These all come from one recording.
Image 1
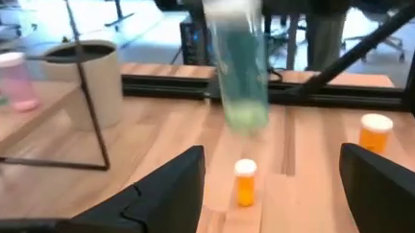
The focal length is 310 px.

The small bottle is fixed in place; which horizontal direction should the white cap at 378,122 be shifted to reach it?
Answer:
Left
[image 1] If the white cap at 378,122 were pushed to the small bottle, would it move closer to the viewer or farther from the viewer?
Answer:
Closer
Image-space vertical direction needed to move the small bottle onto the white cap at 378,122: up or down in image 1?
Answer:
Down
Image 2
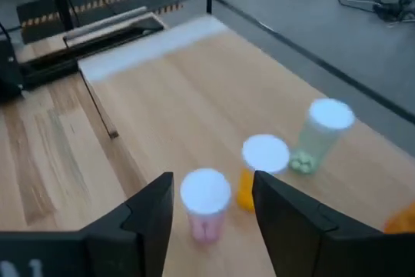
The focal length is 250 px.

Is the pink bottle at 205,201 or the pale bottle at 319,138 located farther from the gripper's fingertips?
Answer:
The pale bottle
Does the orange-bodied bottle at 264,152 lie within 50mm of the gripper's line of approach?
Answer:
Yes
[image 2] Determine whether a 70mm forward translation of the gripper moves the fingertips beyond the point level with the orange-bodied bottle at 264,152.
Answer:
Yes
